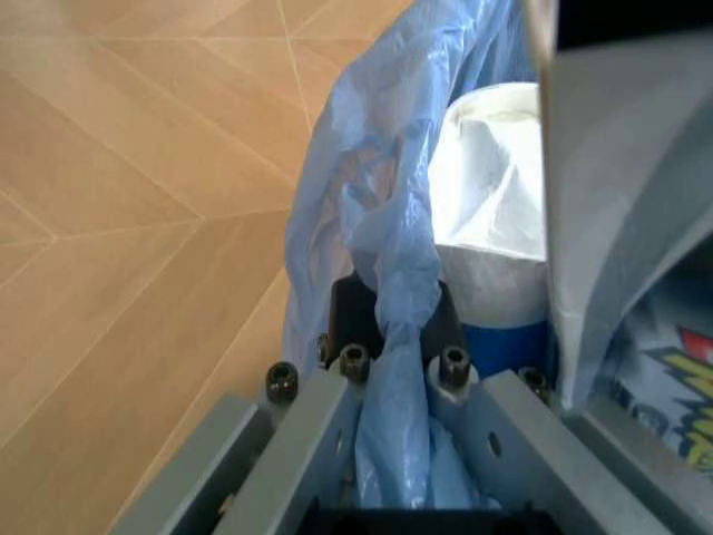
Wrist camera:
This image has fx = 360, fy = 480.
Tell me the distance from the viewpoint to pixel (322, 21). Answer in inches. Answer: 34.9
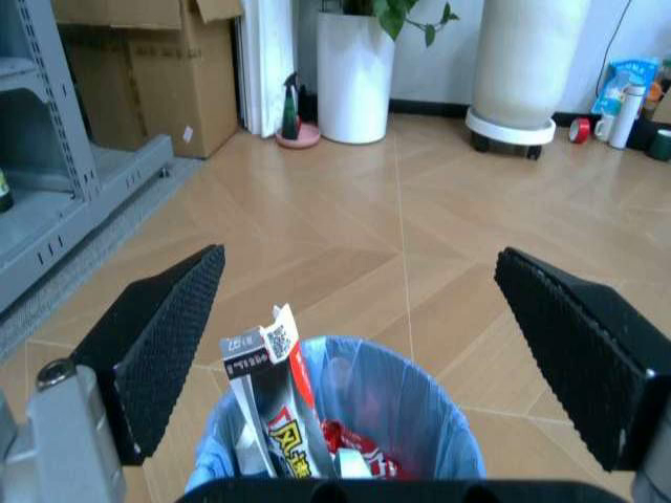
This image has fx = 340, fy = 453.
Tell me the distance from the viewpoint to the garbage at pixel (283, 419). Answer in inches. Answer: 11.2
